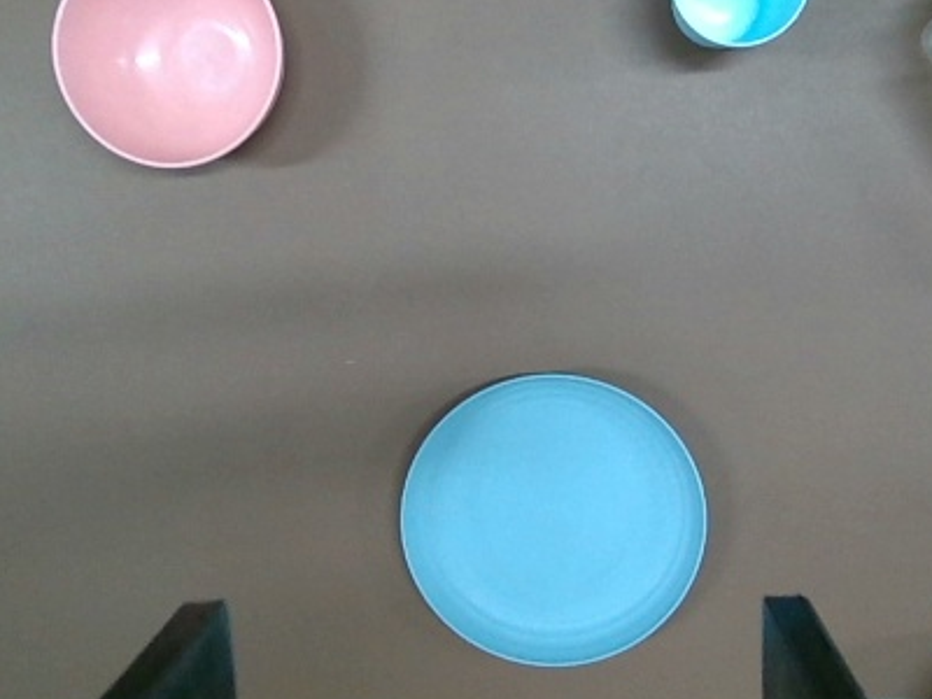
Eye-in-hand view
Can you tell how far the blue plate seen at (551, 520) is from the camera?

About 61 cm.

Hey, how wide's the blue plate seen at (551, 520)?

About 20 cm.

